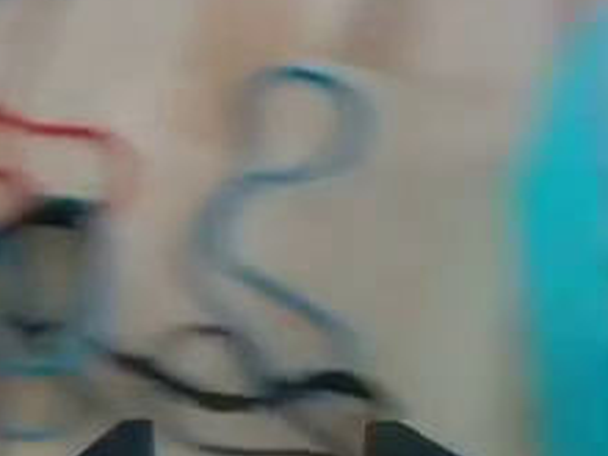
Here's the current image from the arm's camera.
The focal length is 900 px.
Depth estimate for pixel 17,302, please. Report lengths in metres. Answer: 0.277 metres
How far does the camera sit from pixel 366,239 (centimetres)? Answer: 30.8 centimetres
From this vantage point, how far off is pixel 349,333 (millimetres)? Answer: 292 millimetres
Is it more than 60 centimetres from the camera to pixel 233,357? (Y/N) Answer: N
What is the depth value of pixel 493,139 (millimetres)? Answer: 334 millimetres
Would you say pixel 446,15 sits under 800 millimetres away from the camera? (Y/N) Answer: Y
